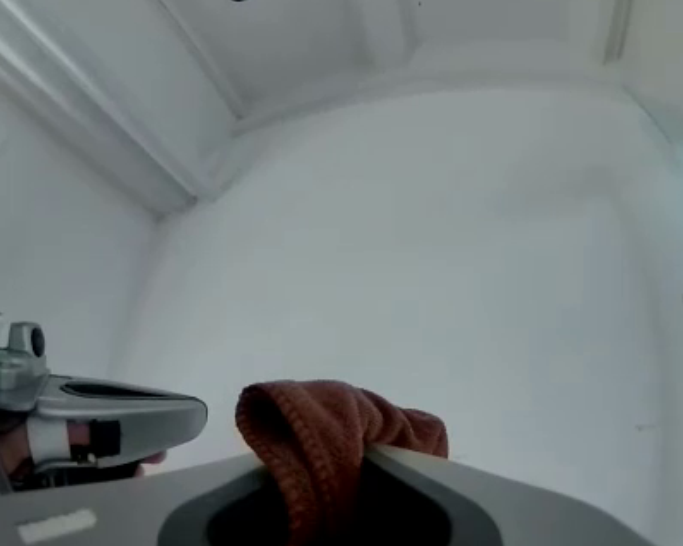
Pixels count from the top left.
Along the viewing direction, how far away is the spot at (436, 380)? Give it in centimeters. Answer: 56.0 cm
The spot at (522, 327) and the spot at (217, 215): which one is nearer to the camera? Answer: The spot at (522, 327)
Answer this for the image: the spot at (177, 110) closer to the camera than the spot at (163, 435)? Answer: No
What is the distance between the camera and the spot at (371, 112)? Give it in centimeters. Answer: 115.3 cm
